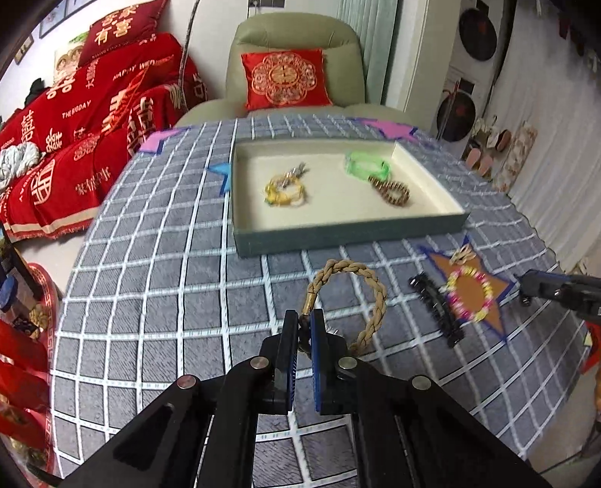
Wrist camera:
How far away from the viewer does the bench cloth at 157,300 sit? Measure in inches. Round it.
I'd estimate 7 inches.
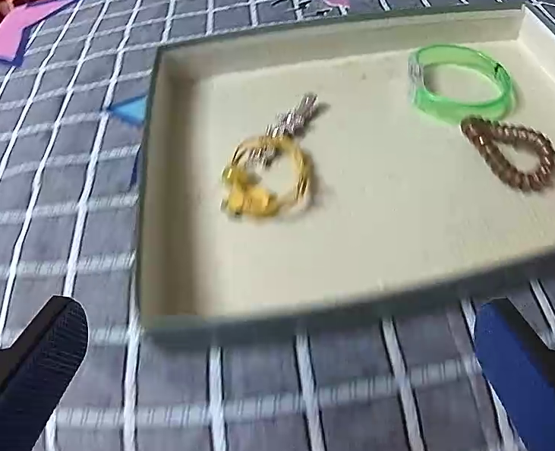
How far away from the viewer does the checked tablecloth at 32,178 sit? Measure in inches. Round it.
I'd estimate 11 inches.
